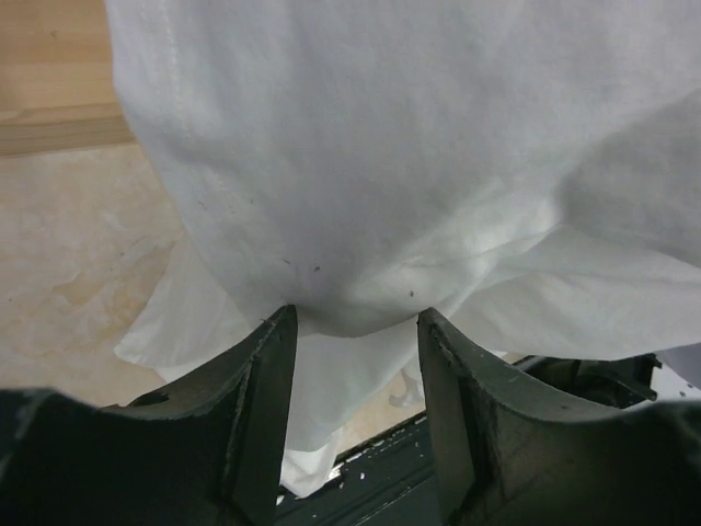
[request] What's the z-distance of the spot at (483, 411) from the camera in centimeters? A rough figure will do.
[reply] 7
[request] From the camera, how far is the spot at (546, 374) in centimeters? A rough figure will do.
[reply] 61
[request] The spot at (233, 422) further away than the spot at (9, 231)? (yes/no)
[reply] No
[request] Work out how far the spot at (408, 298) is from the camera's viewpoint. (Unit: centimeters) A rough figure will do.
[reply] 15
[request] What's the distance from my viewpoint to the spot at (89, 145) in centimeters? A rough figure will do.
[reply] 44
[request] Please tell me the depth of the spot at (127, 220) as seen from the camera. (Unit: centimeters) A rough figure will do.
[reply] 44
[request] Between the spot at (9, 231) and the spot at (233, 422), what's the distance in centimeters? A rough figure will do.
[reply] 44
